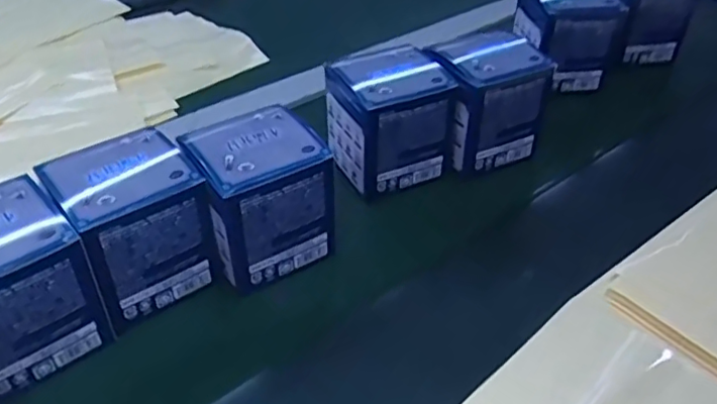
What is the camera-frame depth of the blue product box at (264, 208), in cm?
43.3
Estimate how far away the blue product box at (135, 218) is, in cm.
41.1
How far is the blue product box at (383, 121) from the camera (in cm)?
51.0
